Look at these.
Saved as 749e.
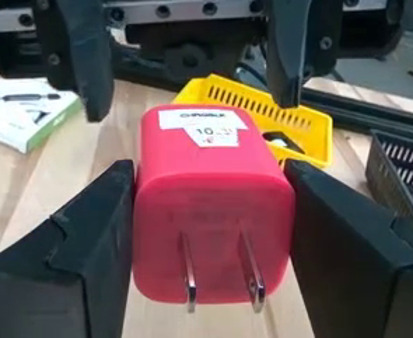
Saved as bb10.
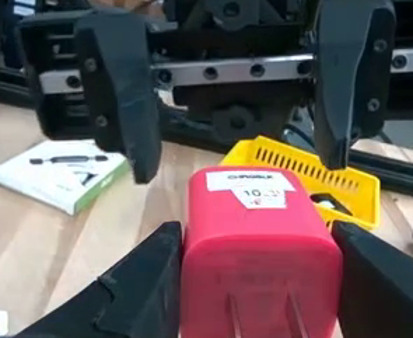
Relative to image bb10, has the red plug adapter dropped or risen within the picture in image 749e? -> risen
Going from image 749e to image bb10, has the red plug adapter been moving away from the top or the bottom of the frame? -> the top
